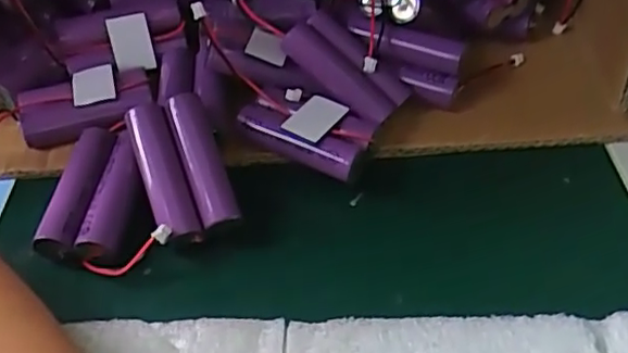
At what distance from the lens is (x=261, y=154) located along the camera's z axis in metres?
0.340

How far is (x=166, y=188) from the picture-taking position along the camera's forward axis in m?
0.312

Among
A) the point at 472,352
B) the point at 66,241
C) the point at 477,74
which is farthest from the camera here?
the point at 477,74

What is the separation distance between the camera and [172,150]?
31.7cm

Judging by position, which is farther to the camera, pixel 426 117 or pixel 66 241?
pixel 426 117

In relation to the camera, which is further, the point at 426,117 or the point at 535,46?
the point at 535,46

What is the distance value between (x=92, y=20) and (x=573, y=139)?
0.855 ft

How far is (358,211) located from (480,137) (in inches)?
3.14

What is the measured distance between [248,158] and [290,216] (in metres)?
0.037

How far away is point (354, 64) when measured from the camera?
0.343 m

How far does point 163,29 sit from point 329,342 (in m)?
0.202

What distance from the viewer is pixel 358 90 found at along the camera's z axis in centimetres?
33.9

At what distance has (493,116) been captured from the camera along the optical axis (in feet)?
1.184

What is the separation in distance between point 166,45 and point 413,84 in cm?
13.8

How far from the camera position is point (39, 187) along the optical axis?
33.5 cm

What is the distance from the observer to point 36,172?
0.333m

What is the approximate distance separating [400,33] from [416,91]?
0.107ft

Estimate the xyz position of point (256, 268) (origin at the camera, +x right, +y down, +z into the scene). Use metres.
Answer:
(-0.025, 0.041, 0.304)

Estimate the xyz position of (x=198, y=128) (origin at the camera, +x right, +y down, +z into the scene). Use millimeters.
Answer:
(-55, -23, 324)

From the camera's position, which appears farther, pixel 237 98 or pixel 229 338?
pixel 237 98

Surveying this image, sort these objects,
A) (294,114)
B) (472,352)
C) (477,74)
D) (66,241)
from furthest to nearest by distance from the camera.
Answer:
(477,74)
(294,114)
(66,241)
(472,352)

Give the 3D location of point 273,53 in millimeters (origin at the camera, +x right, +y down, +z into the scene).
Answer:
(-21, -63, 346)

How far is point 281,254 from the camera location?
1.014 feet
